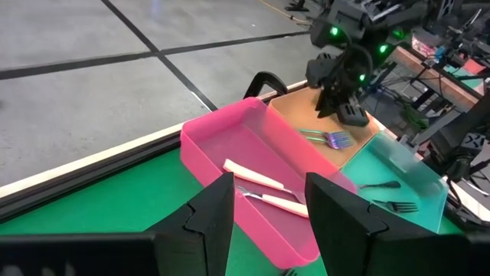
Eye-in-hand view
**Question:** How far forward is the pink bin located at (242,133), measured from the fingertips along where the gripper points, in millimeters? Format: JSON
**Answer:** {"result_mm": 370}

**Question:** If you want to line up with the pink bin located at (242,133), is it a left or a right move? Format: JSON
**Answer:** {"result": "left"}

